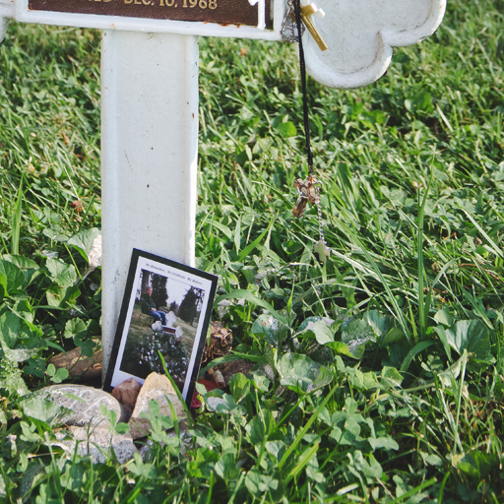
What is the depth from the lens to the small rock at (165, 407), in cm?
254.6
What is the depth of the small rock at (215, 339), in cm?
263.8
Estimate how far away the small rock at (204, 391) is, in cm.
259.5
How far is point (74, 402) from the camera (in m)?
2.55
